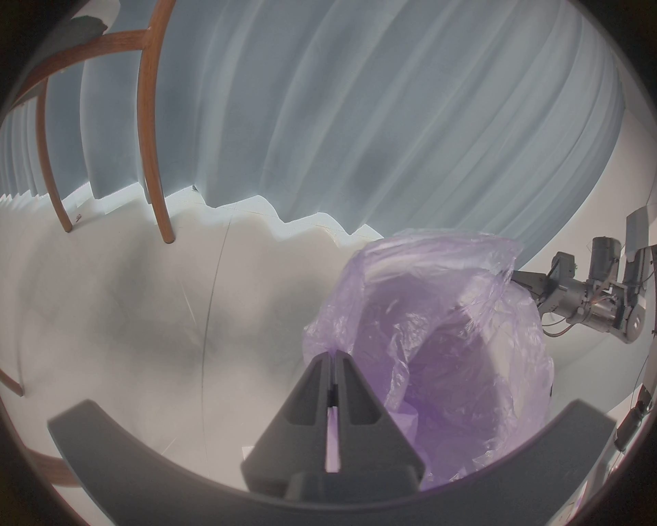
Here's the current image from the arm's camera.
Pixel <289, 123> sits 0.327 m from the camera.
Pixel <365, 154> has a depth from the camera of 0.409 m.
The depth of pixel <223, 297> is 0.315 m.
